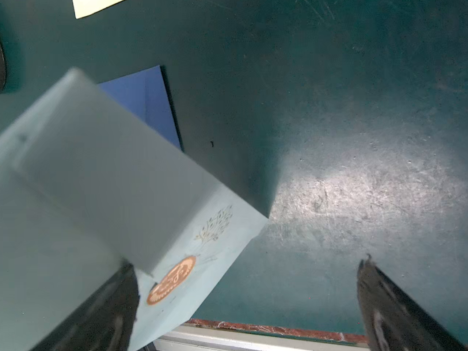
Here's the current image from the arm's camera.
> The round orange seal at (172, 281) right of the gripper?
no
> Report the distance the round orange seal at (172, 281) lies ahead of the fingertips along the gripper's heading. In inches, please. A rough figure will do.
1
